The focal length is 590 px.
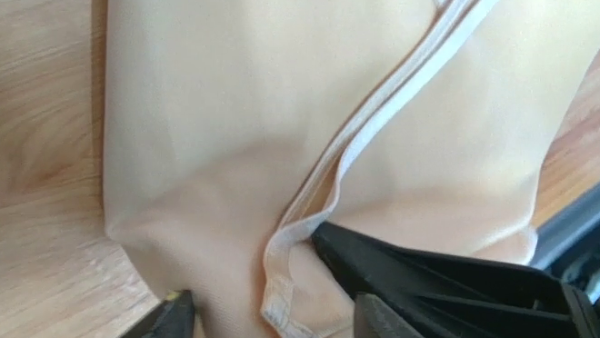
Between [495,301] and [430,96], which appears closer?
[495,301]

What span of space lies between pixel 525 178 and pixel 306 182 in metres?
0.133

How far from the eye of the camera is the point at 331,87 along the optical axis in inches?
7.30

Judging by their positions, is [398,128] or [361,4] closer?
[361,4]

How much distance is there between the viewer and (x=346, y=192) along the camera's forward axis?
0.681 ft

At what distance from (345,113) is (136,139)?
7.3 cm

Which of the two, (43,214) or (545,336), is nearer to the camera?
(43,214)

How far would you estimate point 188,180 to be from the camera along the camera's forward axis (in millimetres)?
164

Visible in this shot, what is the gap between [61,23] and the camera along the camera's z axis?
12.5 cm

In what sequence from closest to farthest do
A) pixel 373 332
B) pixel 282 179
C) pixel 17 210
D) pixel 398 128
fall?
1. pixel 373 332
2. pixel 17 210
3. pixel 282 179
4. pixel 398 128

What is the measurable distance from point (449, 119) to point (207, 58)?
10.9cm

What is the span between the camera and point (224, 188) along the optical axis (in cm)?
17.2

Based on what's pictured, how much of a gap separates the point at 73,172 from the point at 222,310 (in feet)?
0.179

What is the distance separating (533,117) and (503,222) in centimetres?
4.7

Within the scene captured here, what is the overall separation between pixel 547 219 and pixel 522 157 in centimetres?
12.3

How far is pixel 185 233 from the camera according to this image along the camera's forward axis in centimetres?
16.3

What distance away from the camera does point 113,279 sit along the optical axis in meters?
0.164

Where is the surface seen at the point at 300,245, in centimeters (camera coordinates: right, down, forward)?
(0.0, 2.5, 18.8)

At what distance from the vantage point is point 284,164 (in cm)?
18.5

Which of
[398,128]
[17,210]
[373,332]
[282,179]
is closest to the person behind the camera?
[373,332]

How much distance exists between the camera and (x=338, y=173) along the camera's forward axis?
0.653 feet

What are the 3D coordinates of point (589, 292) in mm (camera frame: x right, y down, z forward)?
(219, 94, 446)

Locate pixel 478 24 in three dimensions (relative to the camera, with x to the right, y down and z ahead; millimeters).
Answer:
(63, -50, 217)
